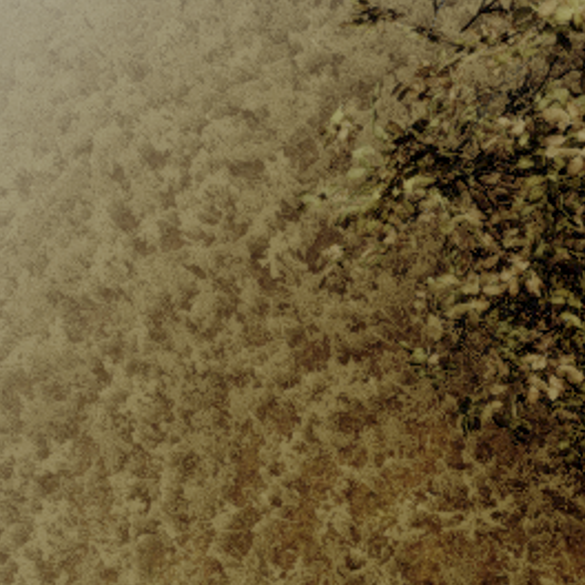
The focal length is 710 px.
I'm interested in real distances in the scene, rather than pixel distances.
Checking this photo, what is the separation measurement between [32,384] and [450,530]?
18.4ft

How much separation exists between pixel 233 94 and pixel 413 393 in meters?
5.43

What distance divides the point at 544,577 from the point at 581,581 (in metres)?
0.27

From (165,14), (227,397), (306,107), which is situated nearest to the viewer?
(227,397)

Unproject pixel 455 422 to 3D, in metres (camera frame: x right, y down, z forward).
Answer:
(1.48, 1.17, 7.49)

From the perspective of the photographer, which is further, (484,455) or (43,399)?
(43,399)

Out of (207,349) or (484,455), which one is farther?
(207,349)

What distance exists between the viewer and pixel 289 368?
812 cm

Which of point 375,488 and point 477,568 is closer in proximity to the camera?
point 477,568

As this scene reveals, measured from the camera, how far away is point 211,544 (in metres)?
7.50

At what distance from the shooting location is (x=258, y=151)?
31.9 feet

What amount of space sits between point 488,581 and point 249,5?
8423 millimetres

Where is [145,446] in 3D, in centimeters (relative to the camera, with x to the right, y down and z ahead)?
(-168, 167, 803)

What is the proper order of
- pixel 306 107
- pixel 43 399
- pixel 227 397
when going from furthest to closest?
pixel 306 107, pixel 43 399, pixel 227 397

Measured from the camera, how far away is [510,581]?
6.47m

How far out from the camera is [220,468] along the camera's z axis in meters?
7.68

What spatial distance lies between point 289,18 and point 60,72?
176 inches

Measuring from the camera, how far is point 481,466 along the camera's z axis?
7230 mm

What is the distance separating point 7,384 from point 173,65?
5.66 meters

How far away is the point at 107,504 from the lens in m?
8.32

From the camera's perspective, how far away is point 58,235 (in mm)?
10500

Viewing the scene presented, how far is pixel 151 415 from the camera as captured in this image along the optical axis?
852 centimetres

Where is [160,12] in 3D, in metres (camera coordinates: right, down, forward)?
(-2.34, -5.01, 11.88)
